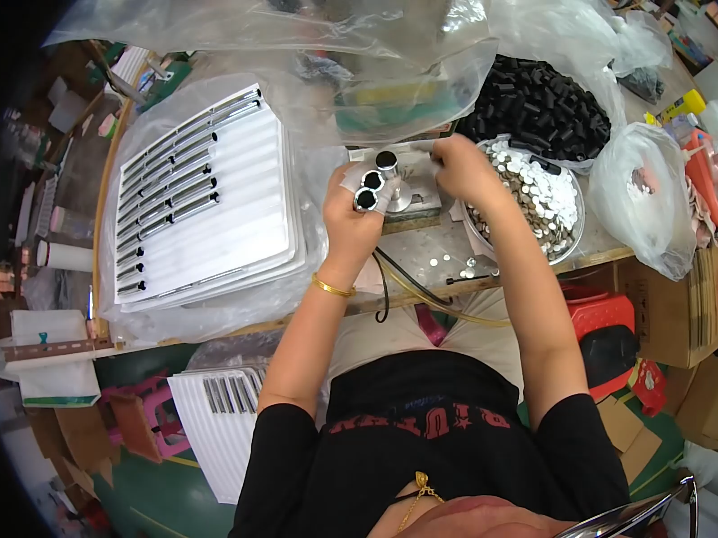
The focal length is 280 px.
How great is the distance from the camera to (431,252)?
0.424 metres

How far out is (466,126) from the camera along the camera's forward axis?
39.2cm

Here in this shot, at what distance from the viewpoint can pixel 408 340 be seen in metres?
0.506

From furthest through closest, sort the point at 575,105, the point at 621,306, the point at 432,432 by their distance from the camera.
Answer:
the point at 621,306 > the point at 575,105 > the point at 432,432

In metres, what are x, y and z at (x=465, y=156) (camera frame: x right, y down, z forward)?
(0.116, -0.129, 0.279)

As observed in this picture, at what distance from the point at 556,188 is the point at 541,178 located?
0.033m

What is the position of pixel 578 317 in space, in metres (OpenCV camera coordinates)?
(0.531, 0.114, 0.513)

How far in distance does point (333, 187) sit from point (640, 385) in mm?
1559

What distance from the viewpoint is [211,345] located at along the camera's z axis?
2.420ft

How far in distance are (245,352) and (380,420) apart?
20.99 inches

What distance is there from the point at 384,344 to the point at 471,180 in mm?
331

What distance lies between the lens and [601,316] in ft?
1.643

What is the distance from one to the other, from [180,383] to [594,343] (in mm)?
1076

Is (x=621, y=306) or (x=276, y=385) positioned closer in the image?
(x=276, y=385)

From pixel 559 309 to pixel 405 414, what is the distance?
0.746 feet

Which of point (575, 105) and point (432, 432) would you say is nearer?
point (432, 432)

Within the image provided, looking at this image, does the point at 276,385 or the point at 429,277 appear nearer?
the point at 276,385

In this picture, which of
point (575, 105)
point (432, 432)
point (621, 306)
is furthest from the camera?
point (621, 306)

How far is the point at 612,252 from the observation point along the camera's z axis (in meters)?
0.342

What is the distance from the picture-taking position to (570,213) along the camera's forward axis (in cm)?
36.1

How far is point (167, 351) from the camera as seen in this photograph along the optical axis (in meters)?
1.326

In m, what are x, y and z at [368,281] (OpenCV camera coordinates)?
(0.014, 0.020, 0.429)

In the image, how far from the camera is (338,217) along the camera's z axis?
27.9 centimetres
